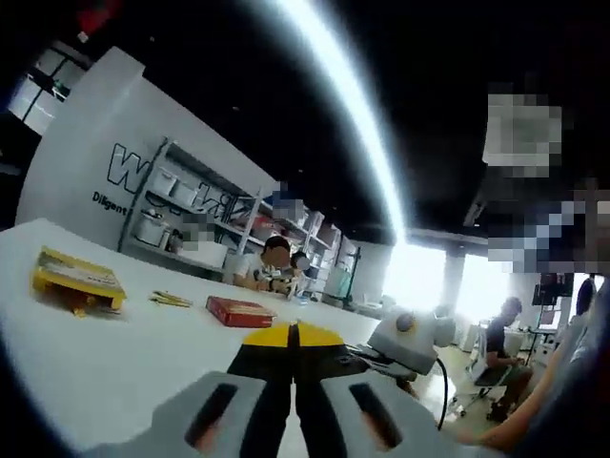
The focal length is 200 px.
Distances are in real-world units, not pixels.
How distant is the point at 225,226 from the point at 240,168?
1.26m

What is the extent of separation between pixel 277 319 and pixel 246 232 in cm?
194.0

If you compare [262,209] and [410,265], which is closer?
[262,209]

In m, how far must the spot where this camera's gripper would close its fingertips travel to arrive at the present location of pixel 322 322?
1.05

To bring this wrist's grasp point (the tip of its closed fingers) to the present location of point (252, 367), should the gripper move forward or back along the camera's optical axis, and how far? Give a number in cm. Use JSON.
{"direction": "back", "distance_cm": 5.9}

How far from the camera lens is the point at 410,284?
4.29 m

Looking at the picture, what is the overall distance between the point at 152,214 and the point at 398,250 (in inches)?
205.31

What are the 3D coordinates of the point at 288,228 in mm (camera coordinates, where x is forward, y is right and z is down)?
(3885, -241, -66)

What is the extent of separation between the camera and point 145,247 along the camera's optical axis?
1622 millimetres

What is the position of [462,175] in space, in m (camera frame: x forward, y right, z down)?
(2.205, 2.434, -0.853)

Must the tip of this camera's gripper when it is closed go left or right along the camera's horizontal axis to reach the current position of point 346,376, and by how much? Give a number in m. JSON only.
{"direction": "right", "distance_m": 0.019}

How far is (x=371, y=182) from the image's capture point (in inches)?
131.96

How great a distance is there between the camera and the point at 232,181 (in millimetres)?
2461

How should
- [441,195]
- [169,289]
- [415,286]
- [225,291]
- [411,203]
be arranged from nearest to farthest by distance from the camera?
[169,289], [225,291], [441,195], [411,203], [415,286]

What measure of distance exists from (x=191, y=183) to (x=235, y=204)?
2.902 ft

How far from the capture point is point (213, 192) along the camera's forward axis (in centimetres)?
282.8

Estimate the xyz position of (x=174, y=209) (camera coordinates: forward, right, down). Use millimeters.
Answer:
(2324, -1695, -302)

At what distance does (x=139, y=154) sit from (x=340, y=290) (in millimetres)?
2991

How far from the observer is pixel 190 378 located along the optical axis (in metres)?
0.23

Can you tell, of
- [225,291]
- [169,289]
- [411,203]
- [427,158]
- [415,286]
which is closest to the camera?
[169,289]

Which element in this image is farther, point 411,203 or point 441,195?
point 411,203

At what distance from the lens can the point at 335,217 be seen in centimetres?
518.0

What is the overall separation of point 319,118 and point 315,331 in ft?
8.72

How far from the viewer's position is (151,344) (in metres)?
0.26

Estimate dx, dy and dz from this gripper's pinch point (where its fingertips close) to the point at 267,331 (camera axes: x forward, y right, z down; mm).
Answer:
(-25, -16, 4)

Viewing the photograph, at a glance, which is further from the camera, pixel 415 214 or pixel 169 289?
pixel 415 214

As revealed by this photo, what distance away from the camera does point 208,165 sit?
2.14 metres
